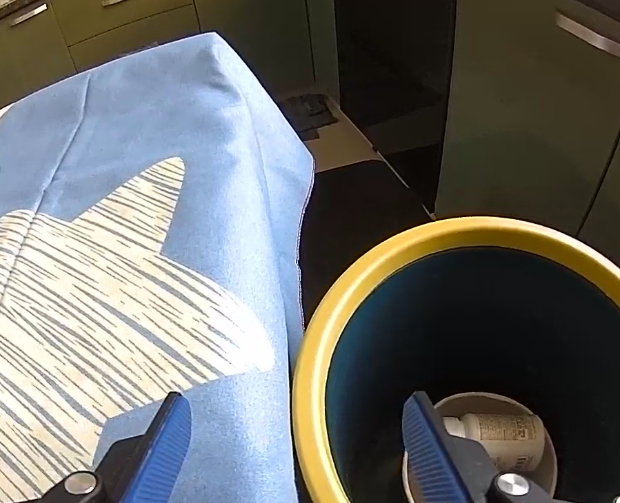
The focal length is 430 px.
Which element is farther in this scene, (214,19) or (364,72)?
(214,19)

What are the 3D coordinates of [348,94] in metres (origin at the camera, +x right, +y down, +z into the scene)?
(0.132, -0.538, 1.371)

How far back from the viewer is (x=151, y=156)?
0.26 meters

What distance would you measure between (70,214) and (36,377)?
11.0 centimetres

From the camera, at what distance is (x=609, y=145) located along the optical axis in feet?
1.53

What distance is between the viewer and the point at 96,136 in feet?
0.94

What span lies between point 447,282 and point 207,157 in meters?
0.17

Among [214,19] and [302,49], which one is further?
[302,49]

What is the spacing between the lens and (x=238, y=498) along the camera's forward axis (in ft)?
0.40

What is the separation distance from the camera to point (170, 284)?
0.604 ft

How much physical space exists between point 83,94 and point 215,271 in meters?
0.26

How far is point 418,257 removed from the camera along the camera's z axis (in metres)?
0.26

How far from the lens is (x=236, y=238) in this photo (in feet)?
0.67

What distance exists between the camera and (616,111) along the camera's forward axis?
1.418 ft

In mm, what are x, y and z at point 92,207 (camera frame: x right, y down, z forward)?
(-129, -29, 229)

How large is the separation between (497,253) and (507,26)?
20.75 inches

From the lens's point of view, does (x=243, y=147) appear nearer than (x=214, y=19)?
Yes
